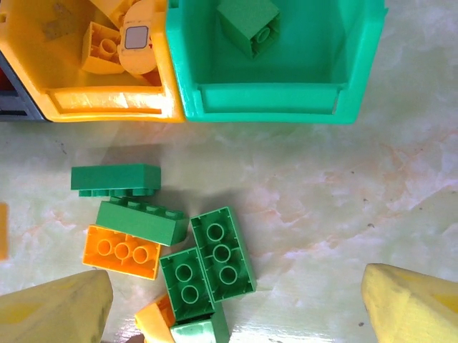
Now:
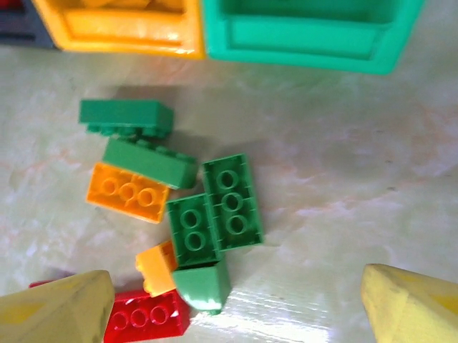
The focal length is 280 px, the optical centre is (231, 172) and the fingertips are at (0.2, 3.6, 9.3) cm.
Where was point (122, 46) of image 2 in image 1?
[107, 116]
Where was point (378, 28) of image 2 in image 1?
[337, 87]
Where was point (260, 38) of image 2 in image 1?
[233, 102]
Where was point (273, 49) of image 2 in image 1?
[246, 110]
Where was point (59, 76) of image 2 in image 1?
[50, 142]
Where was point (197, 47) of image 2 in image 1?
[176, 112]
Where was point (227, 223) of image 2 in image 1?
[220, 274]
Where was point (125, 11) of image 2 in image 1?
[107, 88]
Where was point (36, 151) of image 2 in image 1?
[32, 216]
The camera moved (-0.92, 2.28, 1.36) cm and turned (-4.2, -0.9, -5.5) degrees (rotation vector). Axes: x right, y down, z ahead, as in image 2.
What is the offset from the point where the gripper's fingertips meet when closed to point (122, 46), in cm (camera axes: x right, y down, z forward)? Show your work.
Same point in image 1: (107, 116)
Lens distortion: small
With the camera's turn undone = (107, 116) rotated by (4.2, 0.9, 5.5) degrees = (117, 83)
Parallax in y = 83 - 46 = 37 px
Pixels from centre = 83 - 172 = -89 px
Depth = (focal length * move down - pixels from centre * move ahead) / parallax = (280 * 2.28 - (-89) * 1.36) / 37 = (638.4 - (-121.04)) / 37 = 759.44 / 37 = 20.5 cm
Right of the camera = (x - centre x) * depth / focal length = (122 - 231) * 20.5 / 280 = -8.0 cm
Down from the camera = (y - centre y) * depth / focal length = (46 - 172) * 20.5 / 280 = -9.2 cm
Offset = (right, down, depth) - fingertips = (-8.0, -9.2, 20.5) - (0.2, 3.6, 9.3) = (-8.2, -12.8, 11.2) cm
Would the fingertips close on that exact spot? no
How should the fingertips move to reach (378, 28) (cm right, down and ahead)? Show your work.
Same point in image 1: (337, 87)
Lens distortion: small
With the camera's turn undone = (337, 87) rotated by (4.2, 0.9, 5.5) degrees = (354, 75)
Parallax in y = 75 - 28 = 47 px
Pixels from centre = 75 - 172 = -97 px
Depth = (focal length * move down - pixels from centre * move ahead) / parallax = (280 * 2.28 - (-97) * 1.36) / 47 = (638.4 - (-131.92)) / 47 = 770.32 / 47 = 16.4 cm
Right of the camera ~ 8.8 cm
Down from the camera ~ -8.5 cm
Offset = (right, down, depth) - fingertips = (8.8, -8.5, 16.4) - (0.2, 3.6, 9.3) = (8.6, -12.1, 7.1) cm
Would the fingertips close on that exact spot? no
